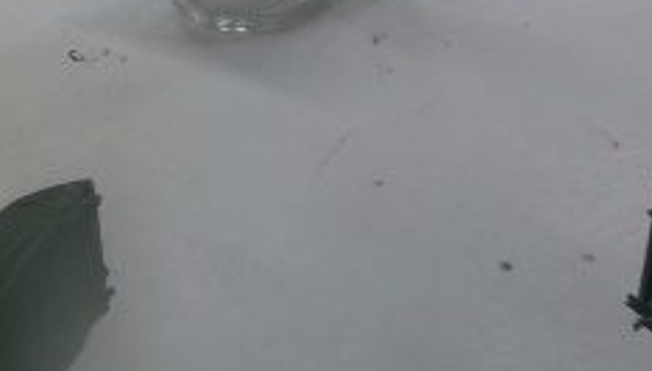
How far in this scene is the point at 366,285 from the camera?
0.522 ft

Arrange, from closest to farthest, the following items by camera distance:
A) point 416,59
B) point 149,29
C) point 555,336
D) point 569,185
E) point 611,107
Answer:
1. point 555,336
2. point 569,185
3. point 611,107
4. point 416,59
5. point 149,29

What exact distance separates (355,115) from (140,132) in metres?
0.077

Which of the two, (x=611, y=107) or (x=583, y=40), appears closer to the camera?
(x=611, y=107)

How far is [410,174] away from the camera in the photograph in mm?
189

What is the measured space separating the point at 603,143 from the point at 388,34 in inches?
3.89

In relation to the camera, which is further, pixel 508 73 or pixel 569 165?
pixel 508 73

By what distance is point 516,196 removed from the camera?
17.9 cm

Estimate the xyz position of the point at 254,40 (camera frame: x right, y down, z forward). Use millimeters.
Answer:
(-31, -62, 257)

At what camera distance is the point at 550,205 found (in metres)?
0.175

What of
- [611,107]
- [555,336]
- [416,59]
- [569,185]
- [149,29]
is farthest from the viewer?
[149,29]

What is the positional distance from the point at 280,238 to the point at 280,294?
0.78 inches

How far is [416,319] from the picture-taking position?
5.93 inches

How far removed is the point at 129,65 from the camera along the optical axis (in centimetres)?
24.9

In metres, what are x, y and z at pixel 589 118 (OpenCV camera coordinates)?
(0.088, -0.023, 0.203)

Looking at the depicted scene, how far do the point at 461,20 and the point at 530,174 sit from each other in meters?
0.098

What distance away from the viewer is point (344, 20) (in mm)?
264

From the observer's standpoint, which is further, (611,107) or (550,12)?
(550,12)

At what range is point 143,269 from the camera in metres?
0.168

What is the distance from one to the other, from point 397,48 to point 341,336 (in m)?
0.135

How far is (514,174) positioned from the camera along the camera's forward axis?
186mm

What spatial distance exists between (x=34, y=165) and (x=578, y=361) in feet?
0.580

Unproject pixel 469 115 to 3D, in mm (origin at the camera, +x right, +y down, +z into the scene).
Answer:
(49, -24, 208)
